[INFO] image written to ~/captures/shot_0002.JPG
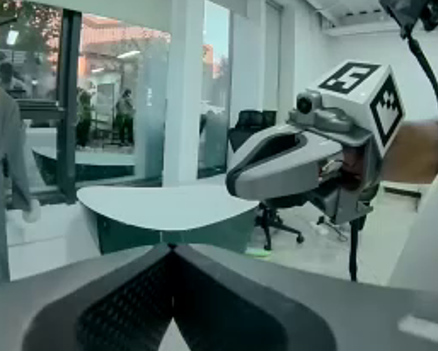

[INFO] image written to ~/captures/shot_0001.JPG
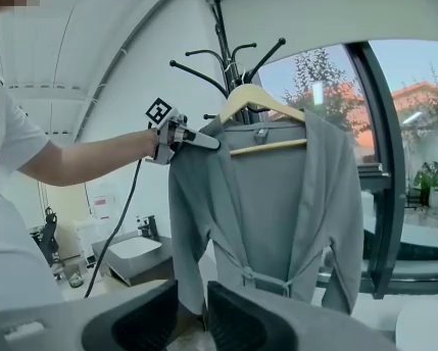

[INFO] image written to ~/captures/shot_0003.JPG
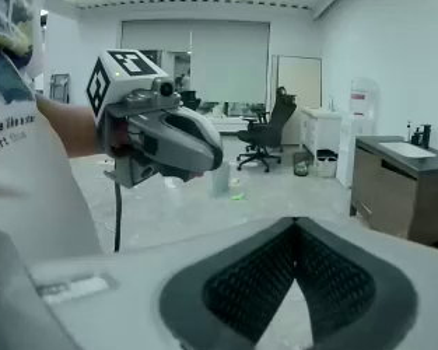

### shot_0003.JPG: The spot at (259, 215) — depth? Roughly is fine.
1.9 metres.

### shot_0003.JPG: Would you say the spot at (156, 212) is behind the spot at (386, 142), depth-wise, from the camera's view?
Yes.

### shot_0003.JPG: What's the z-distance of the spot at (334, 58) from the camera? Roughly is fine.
2.7 metres.

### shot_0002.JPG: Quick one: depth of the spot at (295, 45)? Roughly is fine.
2.9 metres.

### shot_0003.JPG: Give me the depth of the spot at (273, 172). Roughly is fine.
2.7 metres.

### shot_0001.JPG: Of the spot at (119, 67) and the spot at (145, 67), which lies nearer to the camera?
The spot at (145, 67).

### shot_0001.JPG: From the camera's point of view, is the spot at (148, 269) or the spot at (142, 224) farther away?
The spot at (142, 224).

